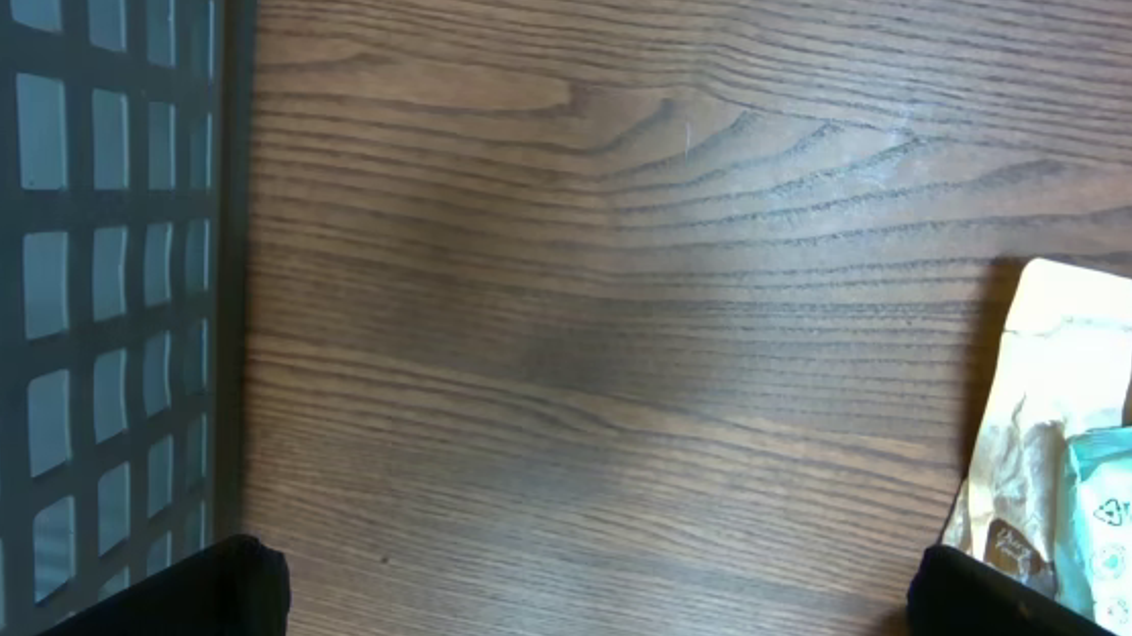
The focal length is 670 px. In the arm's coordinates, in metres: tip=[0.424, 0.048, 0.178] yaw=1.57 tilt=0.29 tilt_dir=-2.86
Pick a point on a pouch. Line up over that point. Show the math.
Pouch: pixel (1077, 408)
Where the gripper would land: (625, 342)
Gap right in the image: about 0.163 m
Gap up in the image: about -0.014 m
Image right, in the arm's axes = (cos(yaw), sin(yaw)) = (cos(1.57), sin(1.57)) = (0.001, 1.000)
Image up, in the arm's axes = (-sin(yaw), cos(yaw)) = (-1.000, 0.001)
Move = gap right * image right + gap up * image up = 0.163 * (0.001, 1.000) + (-0.014) * (-1.000, 0.001) = (0.014, 0.163) m
Target = tip + move = (0.424, 0.048) + (0.014, 0.163) = (0.438, 0.211) m
Distance to move = sqrt(0.014^2 + 0.163^2) = 0.164 m
Lined up already (within 0.02 m)? 0.164 >= 0.02, so no
